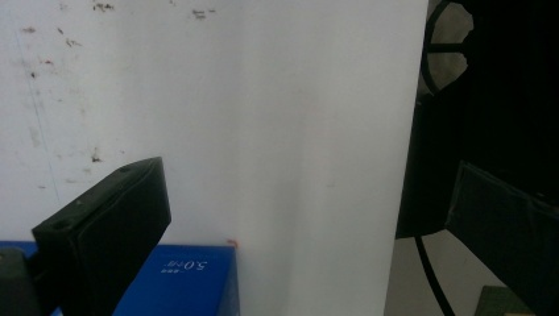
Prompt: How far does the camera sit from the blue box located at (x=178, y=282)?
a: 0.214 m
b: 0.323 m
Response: a

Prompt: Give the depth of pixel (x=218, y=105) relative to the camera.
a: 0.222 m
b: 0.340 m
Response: a

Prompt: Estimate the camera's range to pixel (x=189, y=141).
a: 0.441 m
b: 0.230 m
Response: b

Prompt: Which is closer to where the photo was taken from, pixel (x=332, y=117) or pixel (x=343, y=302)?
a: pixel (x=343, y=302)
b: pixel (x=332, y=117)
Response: b

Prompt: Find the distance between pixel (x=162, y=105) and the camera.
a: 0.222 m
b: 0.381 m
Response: a

